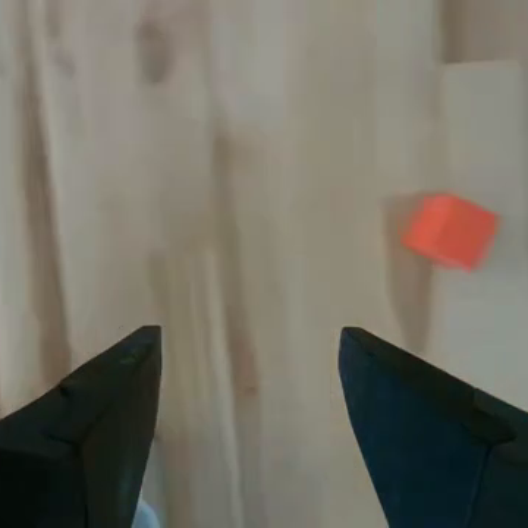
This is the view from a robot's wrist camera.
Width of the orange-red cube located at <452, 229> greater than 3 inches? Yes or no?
no

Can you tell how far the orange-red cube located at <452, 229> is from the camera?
24.2 centimetres

